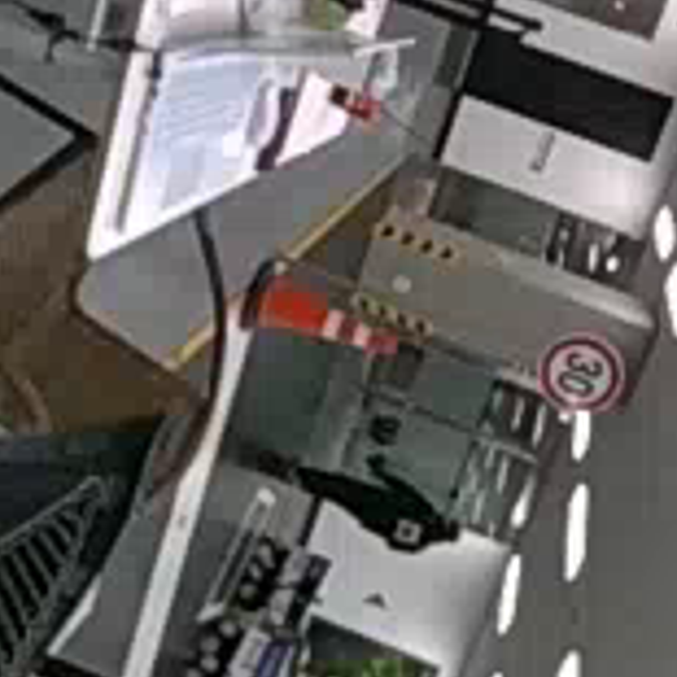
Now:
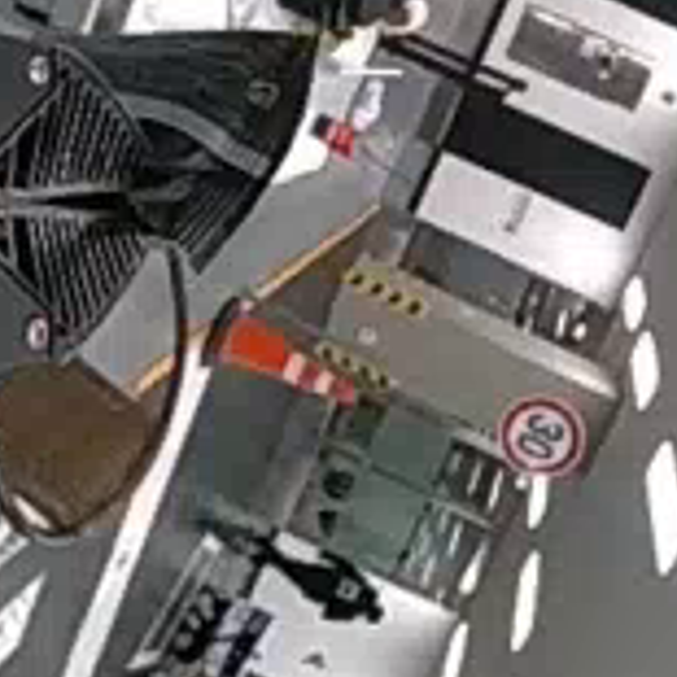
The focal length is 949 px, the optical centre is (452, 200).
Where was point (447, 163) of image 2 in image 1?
[468, 107]
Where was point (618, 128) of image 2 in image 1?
[637, 59]
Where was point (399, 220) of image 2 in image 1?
[424, 169]
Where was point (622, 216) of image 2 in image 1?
[647, 147]
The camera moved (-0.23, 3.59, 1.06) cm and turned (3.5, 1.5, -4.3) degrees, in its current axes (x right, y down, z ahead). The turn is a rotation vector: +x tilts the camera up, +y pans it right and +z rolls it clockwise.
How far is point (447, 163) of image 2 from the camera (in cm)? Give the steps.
Same point in image 1: (468, 107)
Lens distortion: small
Without the rotation = (468, 107) rotated by (-3.5, -1.5, 4.3) degrees = (448, 166)
Disparity in y = 166 - 163 = 3 px, too small to triangulate
Estimated depth ≈ 962.2 cm
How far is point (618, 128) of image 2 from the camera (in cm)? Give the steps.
Same point in image 1: (637, 59)
Lens distortion: small
Without the rotation = (637, 59) rotated by (-3.5, -1.5, 4.3) degrees = (618, 131)
Disparity in y = 131 - 128 = 3 px, too small to triangulate
Estimated depth ≈ 941.0 cm
